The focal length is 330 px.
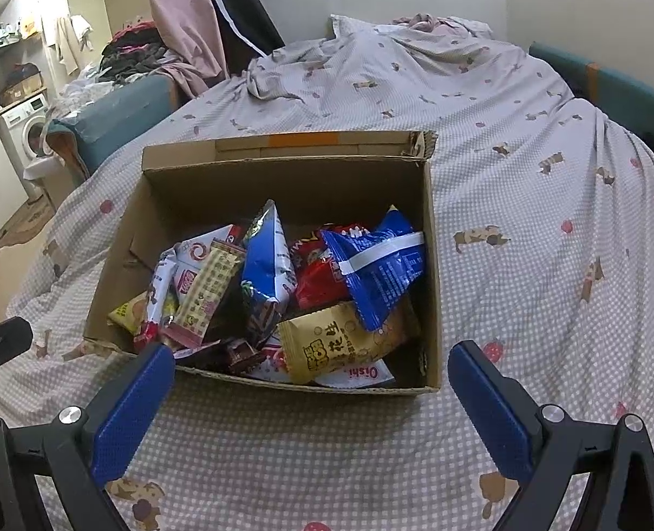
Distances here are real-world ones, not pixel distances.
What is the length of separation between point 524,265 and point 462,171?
210 mm

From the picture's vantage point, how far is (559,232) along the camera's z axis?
346 millimetres

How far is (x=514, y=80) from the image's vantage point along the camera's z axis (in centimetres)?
76.2

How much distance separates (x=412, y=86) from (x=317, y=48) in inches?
18.52

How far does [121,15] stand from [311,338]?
178.8cm

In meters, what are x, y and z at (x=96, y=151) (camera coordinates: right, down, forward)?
(-0.415, -0.202, 0.472)

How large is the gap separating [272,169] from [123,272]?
17.2cm

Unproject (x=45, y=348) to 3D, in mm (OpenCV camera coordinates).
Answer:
(-363, 115, 309)

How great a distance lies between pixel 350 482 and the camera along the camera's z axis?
0.20 meters

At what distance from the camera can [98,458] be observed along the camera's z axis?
5.4 centimetres

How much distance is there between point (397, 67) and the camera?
97.2cm

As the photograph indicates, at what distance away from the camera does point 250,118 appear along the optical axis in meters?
0.83

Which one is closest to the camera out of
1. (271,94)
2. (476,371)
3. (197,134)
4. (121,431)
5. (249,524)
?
(121,431)

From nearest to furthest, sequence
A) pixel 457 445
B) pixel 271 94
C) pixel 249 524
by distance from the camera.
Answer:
pixel 249 524 < pixel 457 445 < pixel 271 94

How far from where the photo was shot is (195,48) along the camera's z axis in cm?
84.4

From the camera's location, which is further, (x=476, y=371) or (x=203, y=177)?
(x=203, y=177)

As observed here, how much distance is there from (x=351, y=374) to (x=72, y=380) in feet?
0.96

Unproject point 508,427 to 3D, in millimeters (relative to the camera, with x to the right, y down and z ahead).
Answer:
(46, 42, 69)

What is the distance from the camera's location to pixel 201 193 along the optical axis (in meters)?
0.32

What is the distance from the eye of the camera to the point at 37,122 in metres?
1.71

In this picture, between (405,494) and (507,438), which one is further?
(405,494)

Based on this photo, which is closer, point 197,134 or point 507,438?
point 507,438

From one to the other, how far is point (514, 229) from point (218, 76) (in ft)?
3.46
